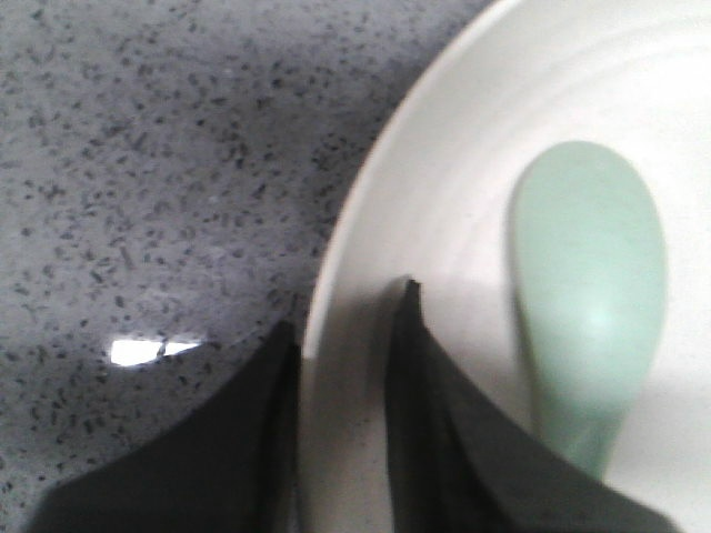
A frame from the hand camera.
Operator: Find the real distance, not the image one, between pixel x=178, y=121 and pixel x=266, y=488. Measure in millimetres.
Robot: 91 mm
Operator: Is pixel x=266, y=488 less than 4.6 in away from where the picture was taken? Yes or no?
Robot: Yes
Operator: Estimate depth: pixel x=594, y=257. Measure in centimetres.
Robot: 14.4 cm
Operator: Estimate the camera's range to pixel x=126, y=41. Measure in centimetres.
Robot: 13.1 cm
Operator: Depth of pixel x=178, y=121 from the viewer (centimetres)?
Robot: 13.2 cm
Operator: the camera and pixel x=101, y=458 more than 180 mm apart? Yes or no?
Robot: No
